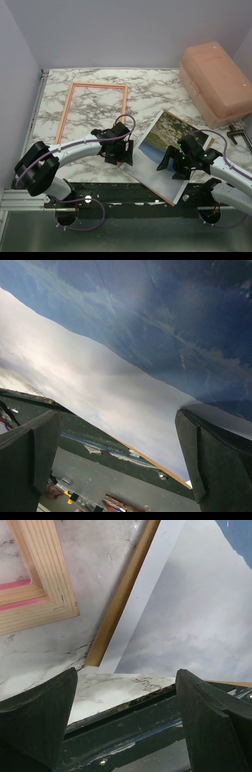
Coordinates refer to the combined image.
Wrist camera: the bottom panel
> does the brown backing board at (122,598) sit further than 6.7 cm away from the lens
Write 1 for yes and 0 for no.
1
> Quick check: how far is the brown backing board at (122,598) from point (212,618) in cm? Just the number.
8.7
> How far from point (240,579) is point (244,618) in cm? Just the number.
4.6
